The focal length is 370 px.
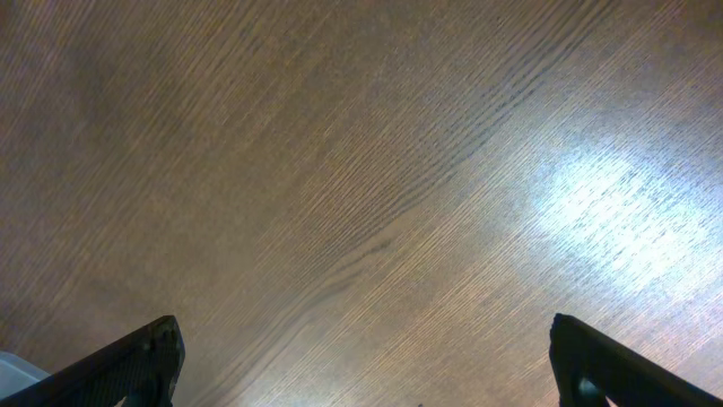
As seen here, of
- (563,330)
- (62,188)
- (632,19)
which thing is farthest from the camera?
(62,188)

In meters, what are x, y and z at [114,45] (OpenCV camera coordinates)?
(-0.172, -0.110, 0.256)

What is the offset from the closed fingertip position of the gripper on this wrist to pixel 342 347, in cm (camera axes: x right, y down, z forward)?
(-1.3, 9.4, 22.9)

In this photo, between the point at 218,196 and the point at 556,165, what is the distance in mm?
262

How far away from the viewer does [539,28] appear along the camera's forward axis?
0.252m

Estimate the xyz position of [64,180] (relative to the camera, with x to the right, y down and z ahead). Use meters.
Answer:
(-0.228, -0.017, 0.282)

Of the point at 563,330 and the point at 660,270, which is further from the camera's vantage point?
the point at 660,270

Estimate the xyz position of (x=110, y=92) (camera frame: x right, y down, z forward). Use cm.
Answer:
(-18.1, -8.0, 26.4)

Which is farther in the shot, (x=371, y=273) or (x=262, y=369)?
(x=262, y=369)

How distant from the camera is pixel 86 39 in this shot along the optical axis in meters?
0.255

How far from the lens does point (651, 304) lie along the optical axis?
1.021 ft

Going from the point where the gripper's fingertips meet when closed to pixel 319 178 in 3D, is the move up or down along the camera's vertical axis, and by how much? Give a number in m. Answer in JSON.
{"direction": "up", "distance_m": 0.053}

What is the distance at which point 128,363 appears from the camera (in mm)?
77

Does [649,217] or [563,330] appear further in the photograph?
[649,217]

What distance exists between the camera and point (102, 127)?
27.1 cm

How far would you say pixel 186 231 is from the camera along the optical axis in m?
0.294

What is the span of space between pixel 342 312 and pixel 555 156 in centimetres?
21.1

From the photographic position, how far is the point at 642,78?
26.1cm

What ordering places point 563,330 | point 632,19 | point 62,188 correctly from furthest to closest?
point 62,188 > point 632,19 > point 563,330

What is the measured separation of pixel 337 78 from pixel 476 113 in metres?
0.104

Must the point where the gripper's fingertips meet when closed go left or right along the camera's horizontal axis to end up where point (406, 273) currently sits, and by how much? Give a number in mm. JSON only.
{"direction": "right", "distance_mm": 40}

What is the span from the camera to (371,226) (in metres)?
0.293

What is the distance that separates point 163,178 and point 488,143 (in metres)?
0.250

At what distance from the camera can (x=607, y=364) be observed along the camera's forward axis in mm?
70

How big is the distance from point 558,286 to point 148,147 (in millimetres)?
347

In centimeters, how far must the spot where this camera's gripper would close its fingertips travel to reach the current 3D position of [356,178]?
19.4

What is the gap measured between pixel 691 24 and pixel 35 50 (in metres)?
0.459
